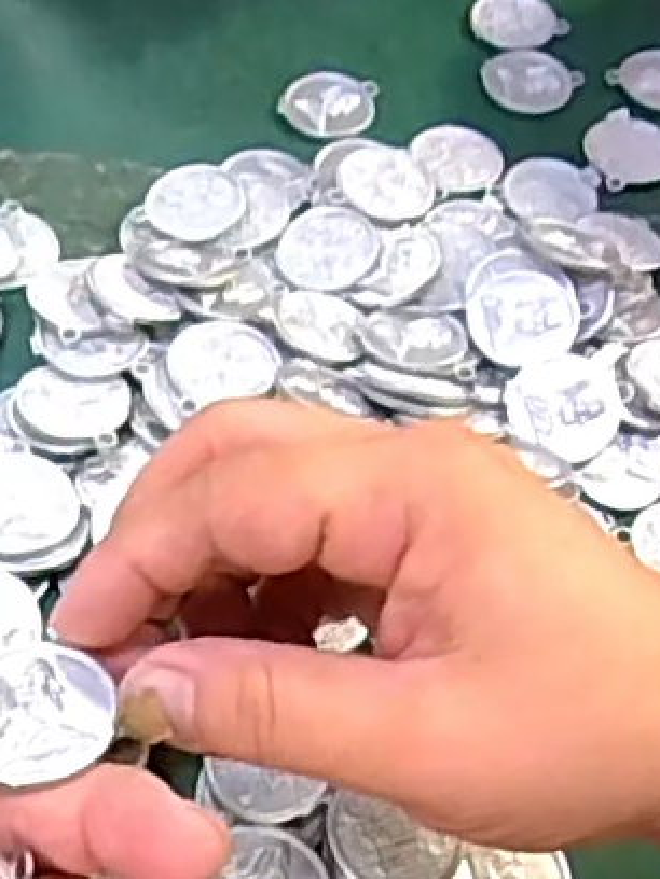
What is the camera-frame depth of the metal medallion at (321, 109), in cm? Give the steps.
Edges: (276, 104), (377, 104)
True size parallel to the image plane ≈ 3.2 cm
Size in the image = 377 − 276 = 101 px
Focal length ≈ 1300 px
Distance from the camera = focal length × true size ÷ size in the image = 1300 × 3.2 ÷ 101 = 41.2 cm
